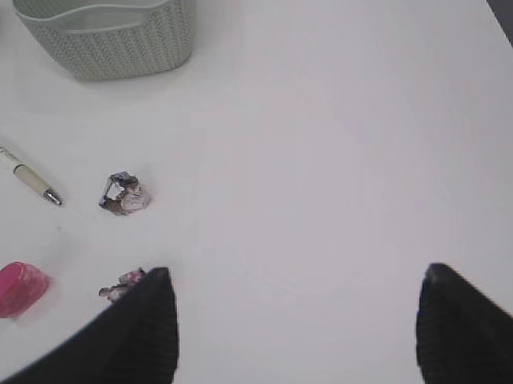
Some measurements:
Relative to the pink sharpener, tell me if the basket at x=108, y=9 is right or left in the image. right
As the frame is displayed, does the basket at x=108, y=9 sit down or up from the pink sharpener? up
